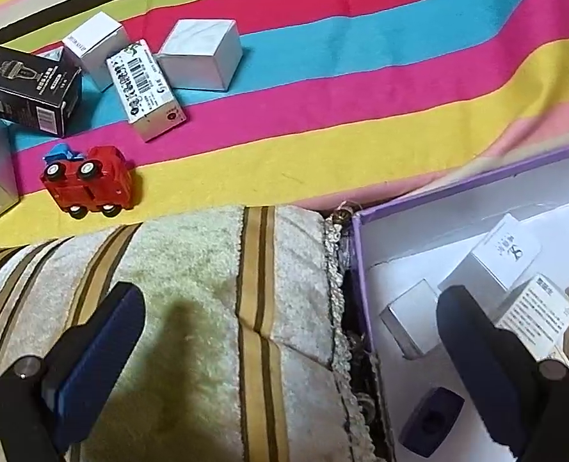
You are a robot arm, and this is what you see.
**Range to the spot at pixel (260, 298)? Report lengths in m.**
0.156

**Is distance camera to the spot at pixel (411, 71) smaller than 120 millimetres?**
no

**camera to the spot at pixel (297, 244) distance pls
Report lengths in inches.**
7.5

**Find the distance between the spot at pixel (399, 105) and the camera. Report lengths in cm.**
23.8

